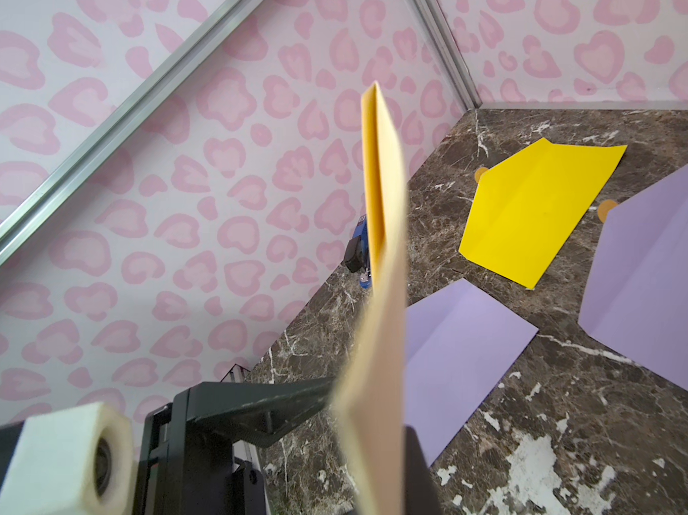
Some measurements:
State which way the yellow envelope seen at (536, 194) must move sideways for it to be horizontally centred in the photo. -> left
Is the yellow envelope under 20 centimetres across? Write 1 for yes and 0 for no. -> 1
